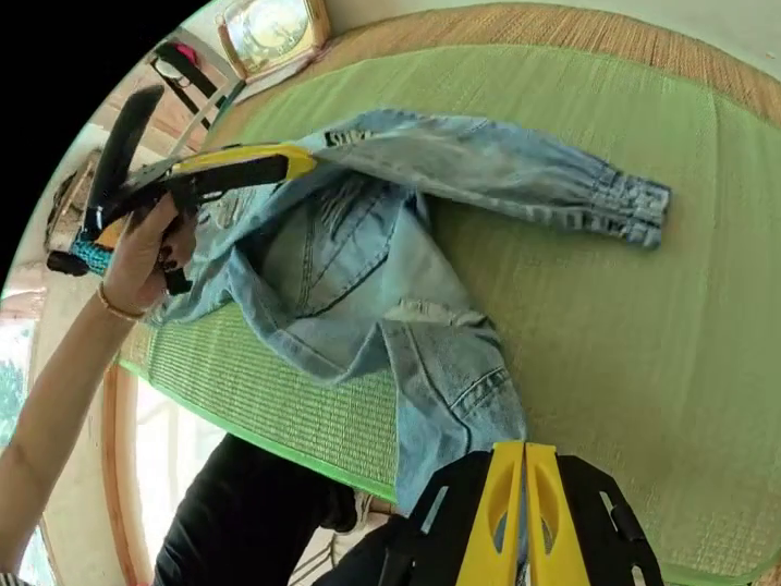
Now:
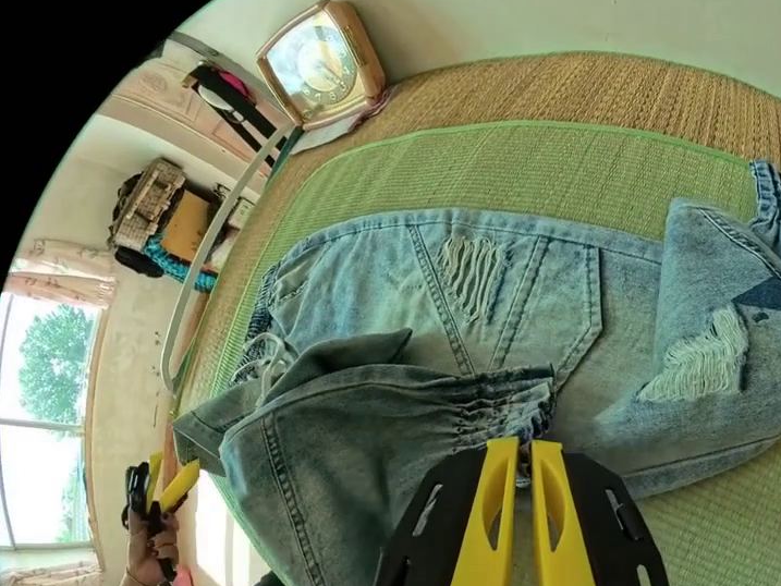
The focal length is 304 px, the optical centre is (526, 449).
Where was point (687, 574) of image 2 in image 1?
[553, 244]
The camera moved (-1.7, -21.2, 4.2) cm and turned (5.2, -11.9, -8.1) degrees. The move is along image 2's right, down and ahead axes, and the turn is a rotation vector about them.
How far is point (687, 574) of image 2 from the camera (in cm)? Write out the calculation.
In image 1: (553, 244)
Lens distortion: too large to triangulate
Estimated depth ≈ 16.7 cm
